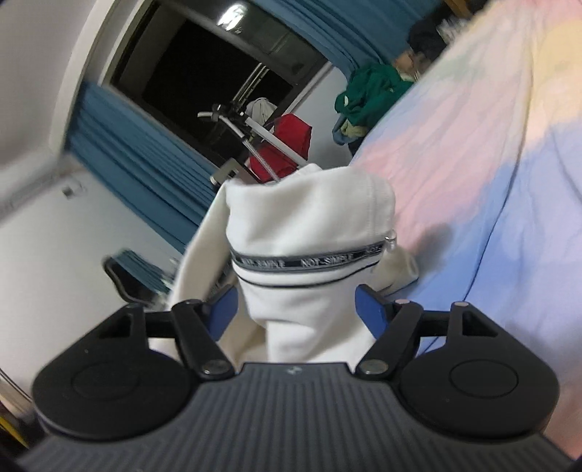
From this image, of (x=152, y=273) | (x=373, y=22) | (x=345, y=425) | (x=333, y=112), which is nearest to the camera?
(x=345, y=425)

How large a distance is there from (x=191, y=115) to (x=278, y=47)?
3.166 ft

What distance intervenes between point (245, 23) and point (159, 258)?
7.058 feet

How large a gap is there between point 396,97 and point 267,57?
1.064 m

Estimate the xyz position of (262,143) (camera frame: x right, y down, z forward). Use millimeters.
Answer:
(-193, -487, 1464)

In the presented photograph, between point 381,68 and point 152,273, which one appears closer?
point 381,68

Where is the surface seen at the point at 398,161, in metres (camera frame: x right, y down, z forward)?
(0.192, -0.130, 0.477)

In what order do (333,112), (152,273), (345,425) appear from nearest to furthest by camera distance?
(345,425) → (333,112) → (152,273)

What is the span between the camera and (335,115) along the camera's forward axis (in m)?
1.727

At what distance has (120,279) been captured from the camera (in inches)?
73.64

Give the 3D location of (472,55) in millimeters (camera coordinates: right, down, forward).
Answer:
(383, -381, 403)

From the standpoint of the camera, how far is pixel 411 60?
1.241m

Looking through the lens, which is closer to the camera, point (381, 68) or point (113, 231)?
point (381, 68)

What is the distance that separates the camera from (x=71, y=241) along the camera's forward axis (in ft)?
5.634

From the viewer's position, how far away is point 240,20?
1523mm

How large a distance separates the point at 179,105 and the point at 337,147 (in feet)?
4.677

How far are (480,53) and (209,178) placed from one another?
1.977 m

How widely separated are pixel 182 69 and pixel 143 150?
0.775m

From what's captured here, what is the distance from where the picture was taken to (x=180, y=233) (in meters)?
2.399

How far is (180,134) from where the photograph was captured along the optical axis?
7.075 ft

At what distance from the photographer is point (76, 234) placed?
179.1 cm

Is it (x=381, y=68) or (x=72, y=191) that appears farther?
(x=72, y=191)

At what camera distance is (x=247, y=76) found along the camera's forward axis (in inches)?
73.01
